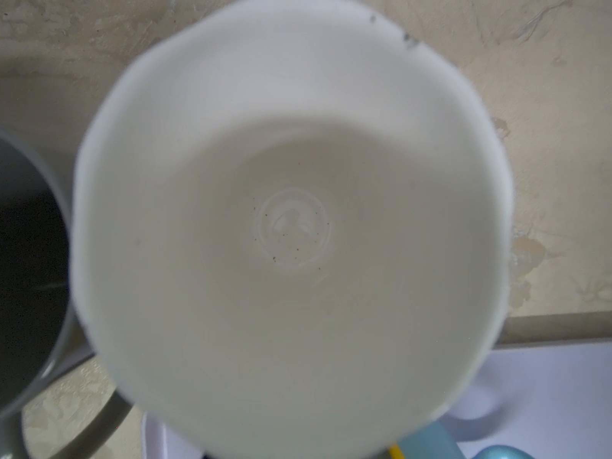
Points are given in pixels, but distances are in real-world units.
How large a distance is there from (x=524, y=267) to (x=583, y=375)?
0.251 ft

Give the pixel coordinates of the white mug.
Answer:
[292,230]

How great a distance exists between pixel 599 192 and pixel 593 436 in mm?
154

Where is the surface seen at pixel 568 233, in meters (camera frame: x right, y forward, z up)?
(0.182, 0.187, -0.002)

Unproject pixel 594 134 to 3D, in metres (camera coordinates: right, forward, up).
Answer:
(0.202, 0.187, 0.062)

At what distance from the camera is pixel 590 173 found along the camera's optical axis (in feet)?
0.61

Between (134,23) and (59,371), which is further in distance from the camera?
(134,23)

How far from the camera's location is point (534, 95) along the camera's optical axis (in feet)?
0.61

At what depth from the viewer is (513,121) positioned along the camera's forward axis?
185mm

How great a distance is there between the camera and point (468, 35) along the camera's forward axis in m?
0.18

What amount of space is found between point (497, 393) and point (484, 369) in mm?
17

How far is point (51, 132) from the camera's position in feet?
0.56

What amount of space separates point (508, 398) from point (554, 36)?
0.24 m

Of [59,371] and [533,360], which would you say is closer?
[59,371]

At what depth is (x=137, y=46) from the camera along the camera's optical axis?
17.3 centimetres

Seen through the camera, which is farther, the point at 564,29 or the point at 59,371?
the point at 564,29

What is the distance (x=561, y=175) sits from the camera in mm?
186

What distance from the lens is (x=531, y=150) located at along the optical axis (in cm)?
18.5
